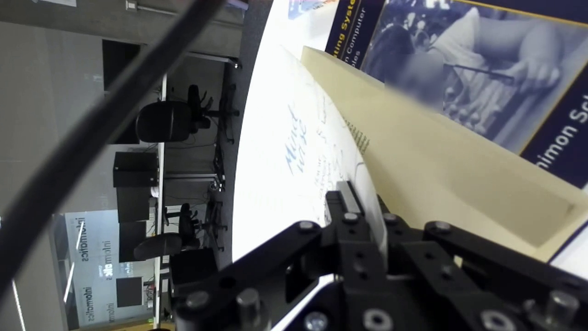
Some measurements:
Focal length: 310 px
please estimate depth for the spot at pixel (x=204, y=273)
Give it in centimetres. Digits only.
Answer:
405.3
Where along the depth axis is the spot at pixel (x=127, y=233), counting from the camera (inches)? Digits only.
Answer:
164.6
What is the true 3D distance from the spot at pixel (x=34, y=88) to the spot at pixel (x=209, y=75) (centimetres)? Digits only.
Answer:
169.7
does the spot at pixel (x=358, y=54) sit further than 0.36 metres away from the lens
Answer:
Nope.
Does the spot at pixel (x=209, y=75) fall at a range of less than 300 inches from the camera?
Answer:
Yep.
